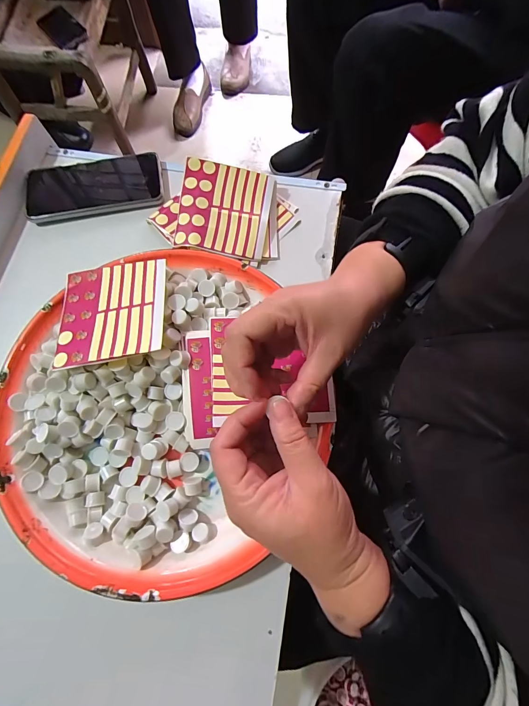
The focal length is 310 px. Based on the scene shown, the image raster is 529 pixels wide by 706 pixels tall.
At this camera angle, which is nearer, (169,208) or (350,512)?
(350,512)

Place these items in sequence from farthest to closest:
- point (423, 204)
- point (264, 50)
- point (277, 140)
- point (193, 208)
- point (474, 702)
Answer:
point (264, 50), point (277, 140), point (193, 208), point (423, 204), point (474, 702)

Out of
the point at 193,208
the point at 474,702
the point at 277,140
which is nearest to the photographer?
the point at 474,702

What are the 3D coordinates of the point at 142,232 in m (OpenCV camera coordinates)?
(-0.156, -0.153, 0.402)

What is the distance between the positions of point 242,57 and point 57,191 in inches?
40.57

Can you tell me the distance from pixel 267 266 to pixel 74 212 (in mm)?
246

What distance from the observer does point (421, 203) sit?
0.25 m

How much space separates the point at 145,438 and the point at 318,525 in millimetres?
185

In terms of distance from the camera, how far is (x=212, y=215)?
35.6 centimetres

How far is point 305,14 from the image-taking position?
587mm

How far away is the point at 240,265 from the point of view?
33.1 cm

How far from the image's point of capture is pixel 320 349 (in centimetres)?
20.8

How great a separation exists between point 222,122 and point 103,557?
1.22 meters

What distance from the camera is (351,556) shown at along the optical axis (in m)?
0.18

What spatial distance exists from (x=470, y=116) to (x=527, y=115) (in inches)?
1.67

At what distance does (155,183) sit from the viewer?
0.39 metres

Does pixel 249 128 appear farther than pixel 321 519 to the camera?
Yes

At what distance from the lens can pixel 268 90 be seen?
3.609 ft

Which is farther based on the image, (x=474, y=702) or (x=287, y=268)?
(x=287, y=268)

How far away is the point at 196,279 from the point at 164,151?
0.94 m

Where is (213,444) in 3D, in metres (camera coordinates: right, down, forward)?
(-0.032, 0.057, 0.195)

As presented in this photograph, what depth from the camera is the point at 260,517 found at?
0.588ft

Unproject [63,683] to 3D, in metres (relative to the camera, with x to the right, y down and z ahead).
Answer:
(-0.186, 0.305, 0.290)
